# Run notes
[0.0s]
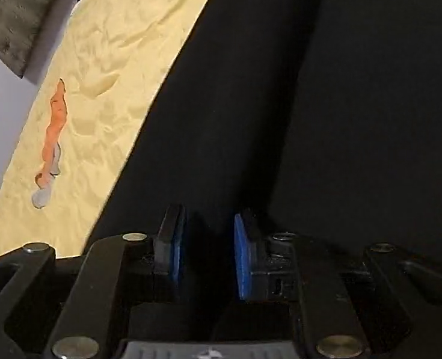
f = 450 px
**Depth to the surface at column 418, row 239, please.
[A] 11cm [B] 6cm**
A

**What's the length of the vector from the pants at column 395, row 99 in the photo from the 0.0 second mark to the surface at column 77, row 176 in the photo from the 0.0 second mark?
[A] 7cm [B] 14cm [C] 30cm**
C

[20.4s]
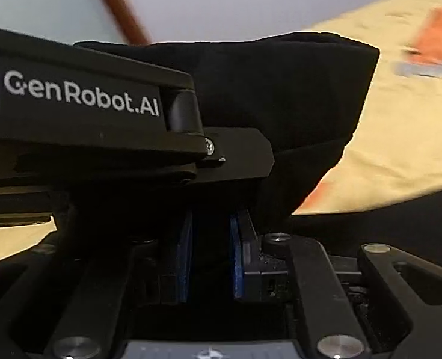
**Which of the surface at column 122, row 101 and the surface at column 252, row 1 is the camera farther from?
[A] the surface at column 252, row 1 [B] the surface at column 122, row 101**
A

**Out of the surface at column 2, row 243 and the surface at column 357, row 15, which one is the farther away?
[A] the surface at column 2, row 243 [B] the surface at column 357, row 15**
B

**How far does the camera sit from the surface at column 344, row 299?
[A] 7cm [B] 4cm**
A

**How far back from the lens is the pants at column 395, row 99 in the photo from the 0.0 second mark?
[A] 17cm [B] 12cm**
B

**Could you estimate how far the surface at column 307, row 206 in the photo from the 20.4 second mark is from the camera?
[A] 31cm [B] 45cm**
A

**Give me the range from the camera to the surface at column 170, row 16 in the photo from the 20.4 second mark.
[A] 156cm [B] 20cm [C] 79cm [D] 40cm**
A

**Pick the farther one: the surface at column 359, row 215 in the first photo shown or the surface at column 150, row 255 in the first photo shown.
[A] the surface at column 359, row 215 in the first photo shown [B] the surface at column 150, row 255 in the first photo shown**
A

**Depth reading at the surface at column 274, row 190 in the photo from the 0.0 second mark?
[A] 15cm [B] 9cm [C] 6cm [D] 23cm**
A

